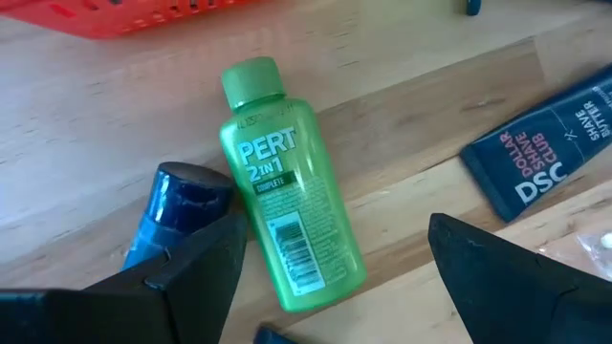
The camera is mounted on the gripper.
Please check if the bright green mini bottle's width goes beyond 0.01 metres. Yes.
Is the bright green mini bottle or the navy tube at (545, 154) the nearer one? The bright green mini bottle.
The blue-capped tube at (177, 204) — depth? About 0.103 metres.
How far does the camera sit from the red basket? About 0.103 metres.
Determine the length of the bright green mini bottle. About 0.094 metres.
